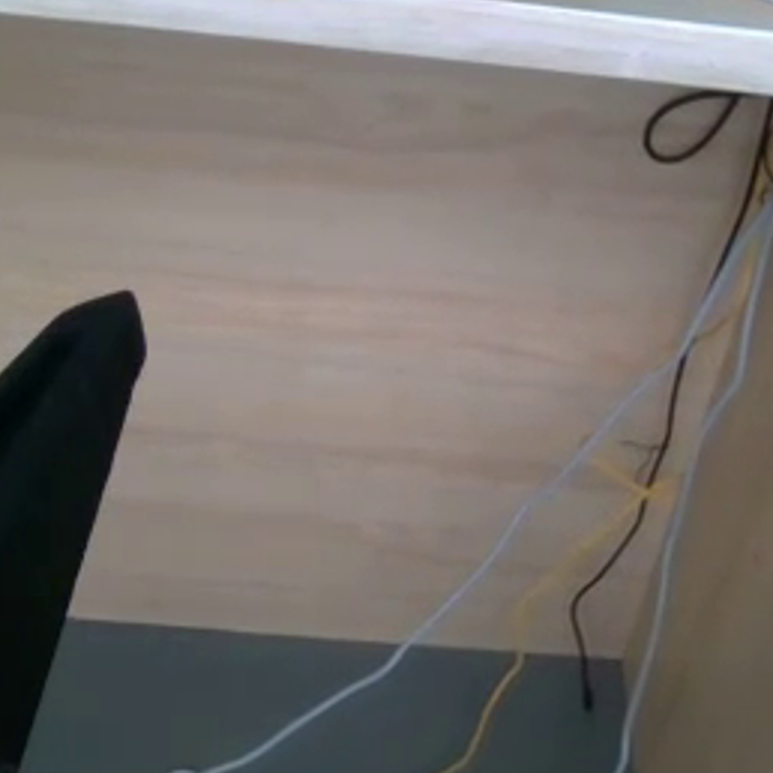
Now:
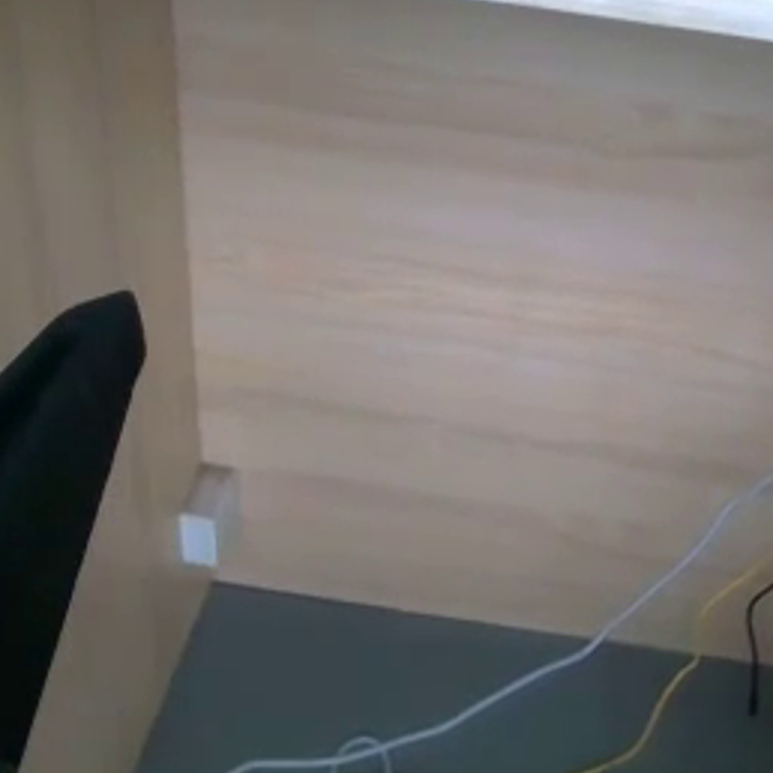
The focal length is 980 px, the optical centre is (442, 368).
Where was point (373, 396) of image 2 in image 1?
[158, 413]
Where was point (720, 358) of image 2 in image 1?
[510, 354]
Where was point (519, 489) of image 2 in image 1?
[327, 500]
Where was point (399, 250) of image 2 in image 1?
[159, 259]
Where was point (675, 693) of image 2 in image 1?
[504, 696]
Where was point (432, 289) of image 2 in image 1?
[201, 298]
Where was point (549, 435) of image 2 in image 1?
[348, 443]
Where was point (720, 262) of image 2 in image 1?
[494, 256]
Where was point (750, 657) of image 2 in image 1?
[579, 653]
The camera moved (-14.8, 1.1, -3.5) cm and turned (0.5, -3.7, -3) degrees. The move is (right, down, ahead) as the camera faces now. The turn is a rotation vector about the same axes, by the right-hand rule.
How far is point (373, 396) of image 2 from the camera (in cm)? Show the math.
Same point in image 1: (158, 413)
Lens distortion: small
With the camera's turn undone = (158, 413) rotated by (-0.5, 3.7, 3) degrees = (223, 408)
Disparity in x = 223 − 373 = -150 px
Pixels from centre = 223 − 442 = -219 px
Depth = (focal length × move right − pixels from centre × move ahead) / disparity = (980 × (-14.8) − (-219) × (-3.5)) / (-150) = (-14504 − 766.5) / (-150) = -15270.5 / (-150) = 101.8 cm
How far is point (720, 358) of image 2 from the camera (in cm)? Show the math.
Same point in image 1: (510, 354)
Lens distortion: small
With the camera's turn undone = (510, 354) rotated by (-0.5, 3.7, 3) degrees = (574, 368)
Disparity in x = 574 − 720 = -146 px
Pixels from centre = 574 − 442 = 132 px
Depth = (focal length × move right − pixels from centre × move ahead) / disparity = (980 × (-14.8) − 132 × (-3.5)) / (-146) = (-14504 − (-462)) / (-146) = -14042 / (-146) = 96.2 cm
